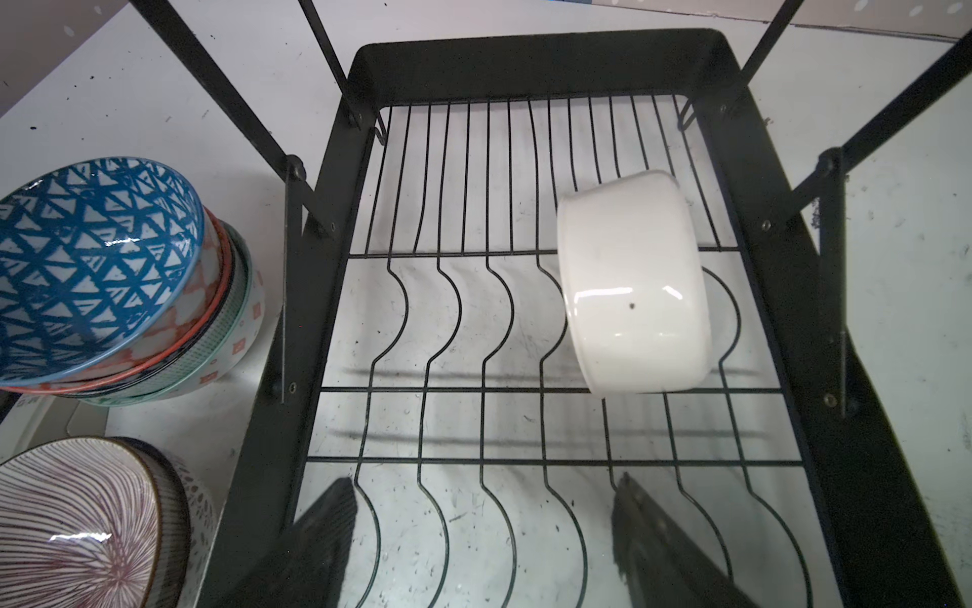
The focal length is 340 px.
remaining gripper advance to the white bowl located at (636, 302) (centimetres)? Approximately 6cm.
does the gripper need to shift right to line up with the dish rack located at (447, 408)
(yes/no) No.
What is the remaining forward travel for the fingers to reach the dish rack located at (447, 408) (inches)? Approximately 4in.
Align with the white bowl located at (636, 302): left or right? Right.
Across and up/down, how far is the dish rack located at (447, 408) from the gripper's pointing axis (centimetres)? Left: 2cm, down: 7cm.
